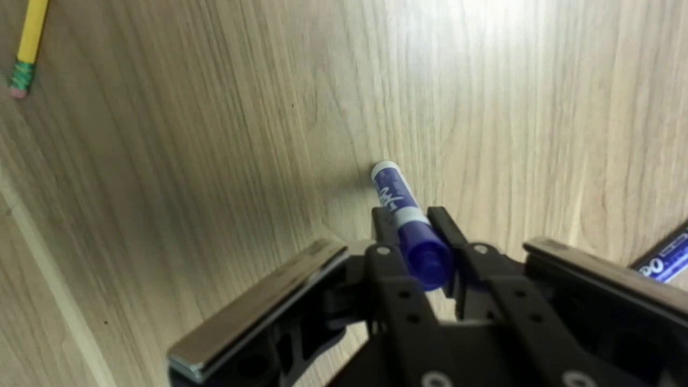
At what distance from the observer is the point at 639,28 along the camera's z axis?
0.221m

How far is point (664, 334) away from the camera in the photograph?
0.092 m

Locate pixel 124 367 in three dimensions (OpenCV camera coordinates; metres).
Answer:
(-0.158, 0.123, 0.282)

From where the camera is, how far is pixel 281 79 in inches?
8.52

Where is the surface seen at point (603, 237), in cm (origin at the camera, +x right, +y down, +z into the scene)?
(17.9, 2.9, 27.4)

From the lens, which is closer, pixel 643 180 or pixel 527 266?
pixel 527 266

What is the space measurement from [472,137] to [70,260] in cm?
25.9

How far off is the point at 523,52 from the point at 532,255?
0.480 ft

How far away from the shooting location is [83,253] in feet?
0.803

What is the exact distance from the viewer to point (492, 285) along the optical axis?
0.101 metres

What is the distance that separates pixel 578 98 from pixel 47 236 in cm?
32.8

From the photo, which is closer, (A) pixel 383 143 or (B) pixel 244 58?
(B) pixel 244 58

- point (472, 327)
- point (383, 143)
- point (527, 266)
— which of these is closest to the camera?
point (472, 327)

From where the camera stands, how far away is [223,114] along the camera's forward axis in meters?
0.221

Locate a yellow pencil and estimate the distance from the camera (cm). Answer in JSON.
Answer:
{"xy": [31, 34], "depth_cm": 19.6}

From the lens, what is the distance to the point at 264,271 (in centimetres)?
26.3

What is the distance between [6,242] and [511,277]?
0.920 feet

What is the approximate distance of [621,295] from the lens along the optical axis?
0.103 m
